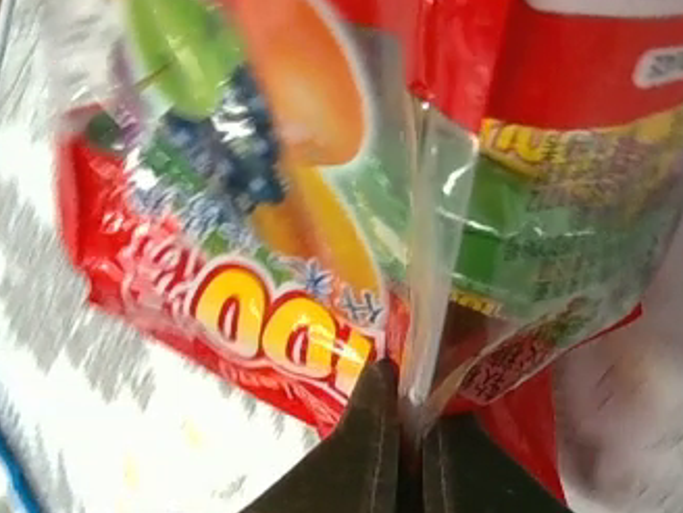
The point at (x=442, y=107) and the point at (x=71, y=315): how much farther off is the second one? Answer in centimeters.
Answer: Roughly 25.0 centimeters.
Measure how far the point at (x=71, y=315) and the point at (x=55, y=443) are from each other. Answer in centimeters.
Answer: Roughly 8.5 centimeters.
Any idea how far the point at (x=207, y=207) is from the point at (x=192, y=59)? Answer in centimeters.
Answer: Roughly 2.8 centimeters.
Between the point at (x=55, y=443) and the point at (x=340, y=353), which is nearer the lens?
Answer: The point at (x=340, y=353).
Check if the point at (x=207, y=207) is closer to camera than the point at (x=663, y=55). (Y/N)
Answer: N.
